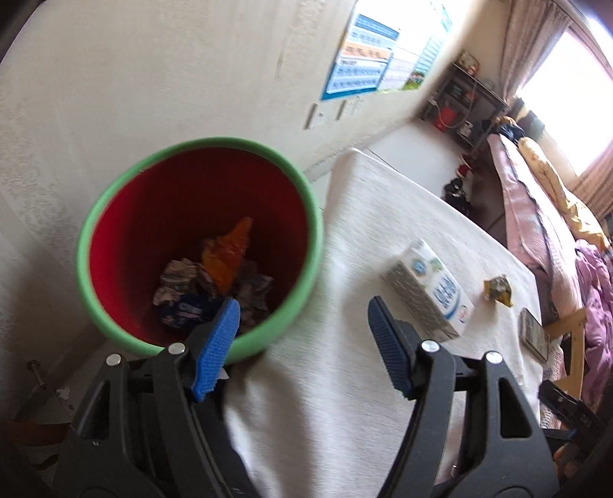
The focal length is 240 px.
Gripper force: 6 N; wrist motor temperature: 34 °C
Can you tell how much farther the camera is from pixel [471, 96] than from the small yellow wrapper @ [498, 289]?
By about 1345 millimeters.
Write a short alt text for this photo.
A robot gripper's view of a home interior, with a round container of wrappers beside a table holding a few small items.
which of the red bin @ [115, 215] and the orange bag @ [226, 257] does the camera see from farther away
The orange bag is further away.
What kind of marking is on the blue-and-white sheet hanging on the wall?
A calendar-like grid
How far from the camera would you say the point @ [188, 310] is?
Roughly 298 millimeters from the viewpoint.
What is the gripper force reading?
6 N
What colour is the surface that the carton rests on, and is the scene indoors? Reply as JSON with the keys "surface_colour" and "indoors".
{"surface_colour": "white", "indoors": true}
